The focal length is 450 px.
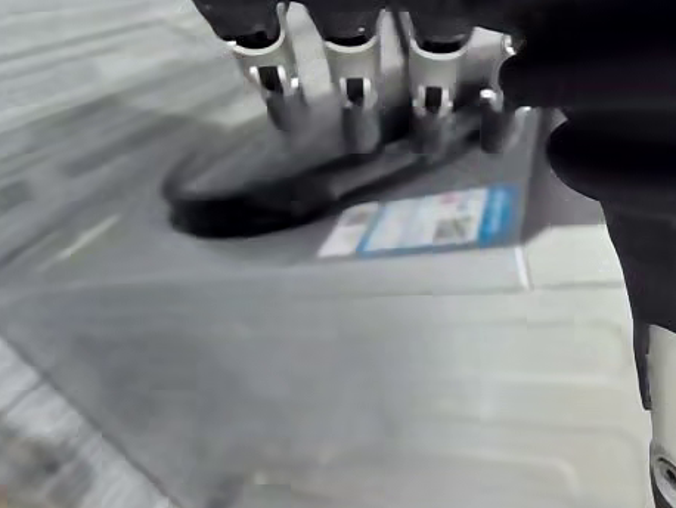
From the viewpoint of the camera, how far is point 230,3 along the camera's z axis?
0.295ft

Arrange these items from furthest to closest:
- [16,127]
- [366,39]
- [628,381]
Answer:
1. [16,127]
2. [628,381]
3. [366,39]

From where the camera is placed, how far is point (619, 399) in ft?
0.844

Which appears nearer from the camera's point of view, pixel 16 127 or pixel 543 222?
pixel 543 222

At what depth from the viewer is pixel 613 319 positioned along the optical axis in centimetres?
22.7

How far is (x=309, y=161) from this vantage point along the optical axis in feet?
1.133

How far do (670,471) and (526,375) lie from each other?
163mm

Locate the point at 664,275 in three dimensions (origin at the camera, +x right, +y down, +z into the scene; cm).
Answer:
(6.5, 0.4, 8.1)

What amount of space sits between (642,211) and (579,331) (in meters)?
0.199

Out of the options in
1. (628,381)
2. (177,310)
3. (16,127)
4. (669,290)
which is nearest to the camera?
(669,290)

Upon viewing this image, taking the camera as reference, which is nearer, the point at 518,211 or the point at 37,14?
the point at 518,211

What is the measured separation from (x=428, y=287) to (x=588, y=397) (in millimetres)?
126

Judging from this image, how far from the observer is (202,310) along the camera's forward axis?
0.359 m

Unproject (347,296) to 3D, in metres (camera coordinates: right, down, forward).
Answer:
(0.007, 0.027, 0.291)

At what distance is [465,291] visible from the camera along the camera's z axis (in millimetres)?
254

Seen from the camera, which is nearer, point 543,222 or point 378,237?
point 543,222

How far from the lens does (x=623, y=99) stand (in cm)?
5.4

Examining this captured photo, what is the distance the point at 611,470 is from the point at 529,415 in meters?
0.075

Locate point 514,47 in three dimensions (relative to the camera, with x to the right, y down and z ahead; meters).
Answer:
(0.030, -0.035, 0.070)

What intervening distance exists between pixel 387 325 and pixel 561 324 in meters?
0.109

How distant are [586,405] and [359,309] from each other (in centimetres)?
16.0

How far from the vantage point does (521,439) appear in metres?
0.315

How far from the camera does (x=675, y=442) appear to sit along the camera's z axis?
0.109 metres
